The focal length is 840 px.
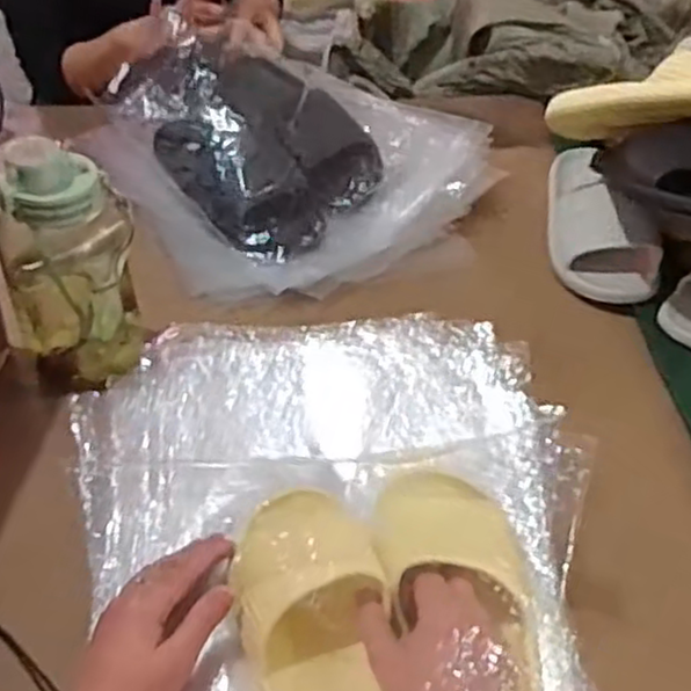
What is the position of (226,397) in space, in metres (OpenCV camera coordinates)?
(-0.101, 0.044, 0.718)

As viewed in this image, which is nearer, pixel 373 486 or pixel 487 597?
pixel 487 597

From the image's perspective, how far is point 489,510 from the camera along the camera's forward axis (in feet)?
2.047

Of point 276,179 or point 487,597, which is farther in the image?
point 276,179

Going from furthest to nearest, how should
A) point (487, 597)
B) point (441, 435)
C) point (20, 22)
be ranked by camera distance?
1. point (20, 22)
2. point (441, 435)
3. point (487, 597)

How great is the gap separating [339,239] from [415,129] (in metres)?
0.178

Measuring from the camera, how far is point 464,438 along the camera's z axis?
2.283ft

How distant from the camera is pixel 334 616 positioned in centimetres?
55.3

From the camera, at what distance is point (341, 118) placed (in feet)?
3.251

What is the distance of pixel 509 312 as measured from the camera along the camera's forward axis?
0.871 m

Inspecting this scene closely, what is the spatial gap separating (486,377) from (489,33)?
0.710 metres

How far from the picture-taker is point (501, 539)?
1.946 feet

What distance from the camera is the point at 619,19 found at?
2.608 meters

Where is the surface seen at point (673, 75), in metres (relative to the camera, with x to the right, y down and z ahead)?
(0.324, -0.265, 0.854)

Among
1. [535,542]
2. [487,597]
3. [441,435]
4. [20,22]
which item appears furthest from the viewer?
[20,22]

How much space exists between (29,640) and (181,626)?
15.1 cm

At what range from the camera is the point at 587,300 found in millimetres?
886

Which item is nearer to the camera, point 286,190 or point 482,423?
point 482,423

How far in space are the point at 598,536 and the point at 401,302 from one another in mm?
318

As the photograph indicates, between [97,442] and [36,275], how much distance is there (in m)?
0.167

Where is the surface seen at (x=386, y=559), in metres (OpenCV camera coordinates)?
(0.028, 0.146, 0.567)

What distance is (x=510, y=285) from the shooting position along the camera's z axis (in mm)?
900

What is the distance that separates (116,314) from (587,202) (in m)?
0.543
